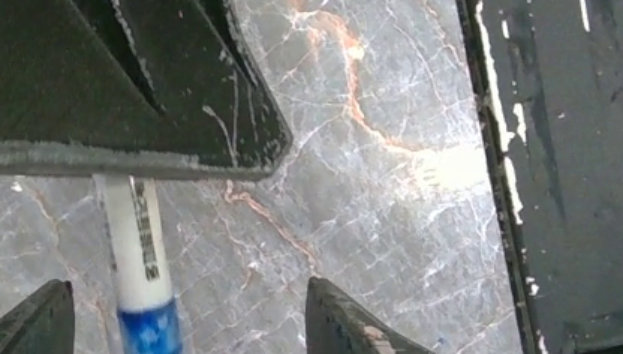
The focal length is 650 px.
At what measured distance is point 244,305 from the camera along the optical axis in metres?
0.308

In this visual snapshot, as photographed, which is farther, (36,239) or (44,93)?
(36,239)

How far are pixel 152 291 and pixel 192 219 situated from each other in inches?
7.25

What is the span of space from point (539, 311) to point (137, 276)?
236mm

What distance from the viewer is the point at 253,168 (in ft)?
0.427

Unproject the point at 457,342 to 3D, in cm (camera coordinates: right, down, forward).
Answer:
(6.6, 7.7, 31.1)

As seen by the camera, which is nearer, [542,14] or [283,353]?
[542,14]

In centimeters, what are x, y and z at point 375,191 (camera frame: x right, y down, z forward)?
(2.7, 0.7, 29.7)

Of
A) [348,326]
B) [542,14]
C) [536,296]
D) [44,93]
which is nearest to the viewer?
[44,93]

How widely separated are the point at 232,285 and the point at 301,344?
44 millimetres

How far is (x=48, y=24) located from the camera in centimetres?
9.0

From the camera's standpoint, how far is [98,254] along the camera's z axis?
303 mm

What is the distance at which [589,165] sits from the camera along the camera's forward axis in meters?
0.294

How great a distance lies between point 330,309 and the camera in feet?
0.410

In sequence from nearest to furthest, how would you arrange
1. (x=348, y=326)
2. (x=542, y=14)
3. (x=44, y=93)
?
(x=44, y=93) → (x=348, y=326) → (x=542, y=14)

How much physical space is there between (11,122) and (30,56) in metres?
0.010

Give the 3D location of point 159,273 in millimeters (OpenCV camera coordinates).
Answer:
(-29, 18, 118)

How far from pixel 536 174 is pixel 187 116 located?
0.215 m

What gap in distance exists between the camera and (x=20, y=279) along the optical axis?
1.002 ft

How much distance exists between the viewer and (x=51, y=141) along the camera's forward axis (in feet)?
0.292

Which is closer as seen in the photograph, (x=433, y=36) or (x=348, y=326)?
(x=348, y=326)

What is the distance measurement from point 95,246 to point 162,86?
0.214m

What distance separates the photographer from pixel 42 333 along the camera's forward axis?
0.109m
